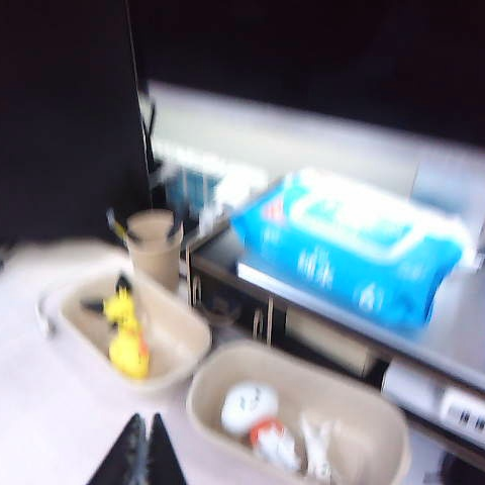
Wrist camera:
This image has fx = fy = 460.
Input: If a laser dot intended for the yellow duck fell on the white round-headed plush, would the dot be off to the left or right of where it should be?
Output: right
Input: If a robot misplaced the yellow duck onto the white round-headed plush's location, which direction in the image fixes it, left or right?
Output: left
